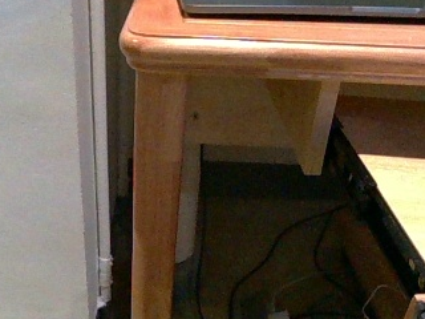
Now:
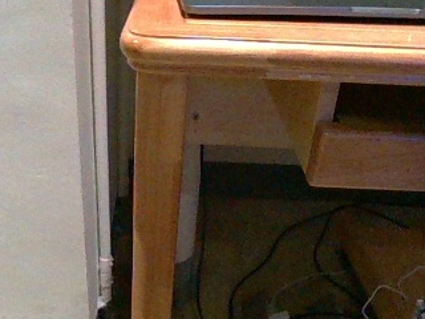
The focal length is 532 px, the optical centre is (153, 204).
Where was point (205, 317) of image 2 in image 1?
[204, 316]
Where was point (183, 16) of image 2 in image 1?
[183, 15]
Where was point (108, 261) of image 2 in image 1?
[107, 260]
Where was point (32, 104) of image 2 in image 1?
[31, 103]
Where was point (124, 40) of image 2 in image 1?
[123, 39]
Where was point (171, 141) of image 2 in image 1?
[171, 141]
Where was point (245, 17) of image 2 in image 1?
[245, 16]
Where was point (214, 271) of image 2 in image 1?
[213, 271]
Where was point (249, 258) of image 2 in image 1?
[248, 258]
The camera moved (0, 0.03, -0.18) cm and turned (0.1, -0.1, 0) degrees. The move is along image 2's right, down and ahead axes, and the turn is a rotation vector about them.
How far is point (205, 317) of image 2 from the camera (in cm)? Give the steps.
In image 1: (204, 316)
Lens distortion: small
Corrected for the turn = (204, 316) rotated by (-0.1, 0.1, 0) degrees = (205, 317)
Parallax in x = 205 − 205 = 0 px, too small to triangulate
Depth ≈ 117.0 cm
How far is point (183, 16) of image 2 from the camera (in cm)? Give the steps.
In image 1: (183, 15)
Lens distortion: small
Corrected for the turn = (183, 15) rotated by (-0.1, 0.1, 0) degrees = (184, 16)
Parallax in x = 184 − 183 = 1 px, too small to triangulate
Depth ≈ 40.2 cm
